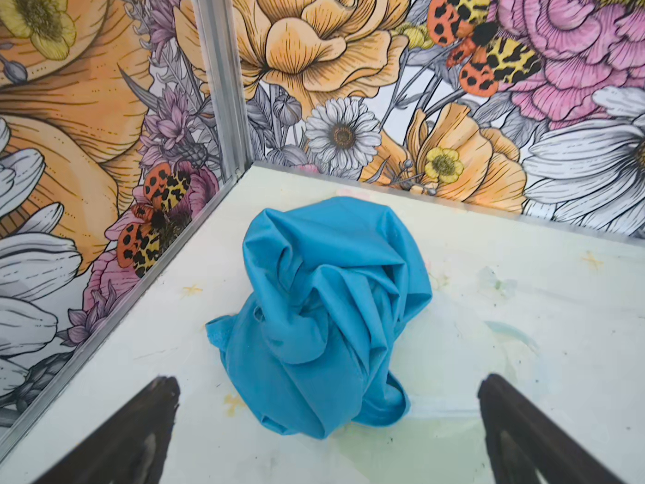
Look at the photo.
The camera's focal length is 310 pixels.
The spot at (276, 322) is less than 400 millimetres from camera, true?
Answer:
Yep
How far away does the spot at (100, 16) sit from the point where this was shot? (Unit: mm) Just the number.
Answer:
295
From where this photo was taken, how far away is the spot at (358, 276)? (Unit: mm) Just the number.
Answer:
278
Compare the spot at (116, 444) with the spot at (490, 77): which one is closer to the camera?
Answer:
spot at (116, 444)
